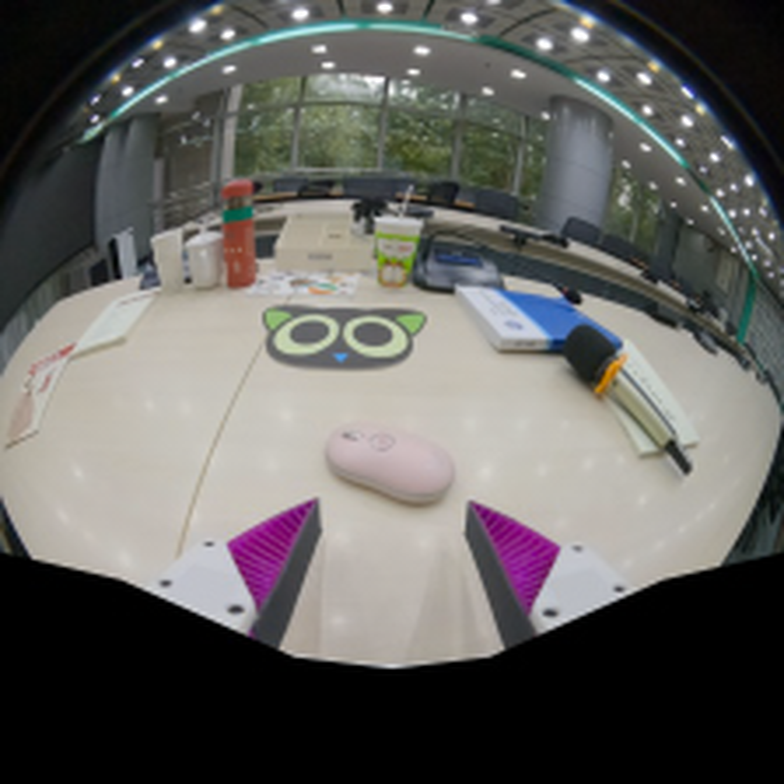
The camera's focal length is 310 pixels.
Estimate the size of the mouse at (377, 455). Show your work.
Real span ≈ 10.3 cm
Edge pixels: (330, 435), (449, 485)
Span in the image = √((449 - 330)² + (485 - 435)²) = 129 px
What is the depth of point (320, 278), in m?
0.58
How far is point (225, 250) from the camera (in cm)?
48.3
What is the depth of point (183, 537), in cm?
17.3
